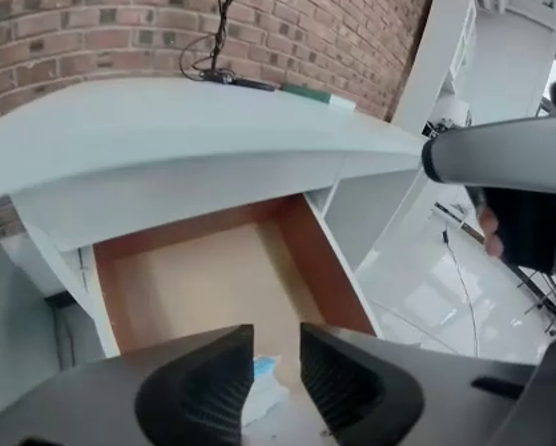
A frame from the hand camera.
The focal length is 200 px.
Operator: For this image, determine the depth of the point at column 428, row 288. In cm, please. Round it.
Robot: approximately 101 cm
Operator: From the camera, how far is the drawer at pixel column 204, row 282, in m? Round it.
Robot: approximately 0.26 m
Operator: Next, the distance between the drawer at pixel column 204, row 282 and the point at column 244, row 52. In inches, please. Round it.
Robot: approximately 26 in
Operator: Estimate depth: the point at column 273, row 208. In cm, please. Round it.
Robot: approximately 34 cm
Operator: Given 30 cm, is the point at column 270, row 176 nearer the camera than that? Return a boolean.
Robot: true
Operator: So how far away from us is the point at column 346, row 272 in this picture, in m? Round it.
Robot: approximately 0.27 m
